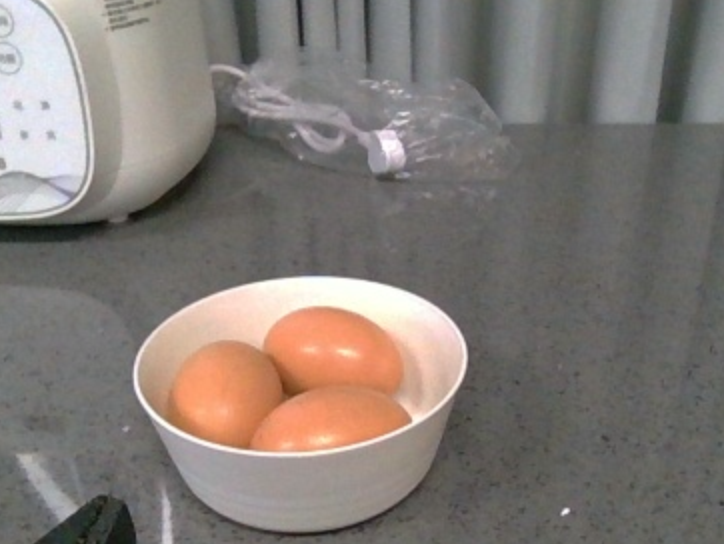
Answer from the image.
Give me the depth of the round white bowl at pixel <301, 477>. Don't use digits. -> Twenty-four centimetres
What's the distance from my viewpoint to point <243, 79>? Don't use digits. -> Sixty-eight centimetres
Please tell me whether point <647, 69> or point <517, 241> is farther from the camera. -> Point <647, 69>
Depth estimate for point <619, 33>, please. Don't use digits. -> Seventy-one centimetres
does point <451, 491> exceed 50 centimetres in distance from the camera -> No
Which is further off, point <693, 429> or point <47, 141>? -> Point <47, 141>
Checking: how far is point <693, 429> from the round white bowl at pixel <301, 477>? Don't use digits. -> Seventeen centimetres
Straight-line distance, point <517, 241> to point <647, 69>? Don't use digits. -> Thirty-two centimetres
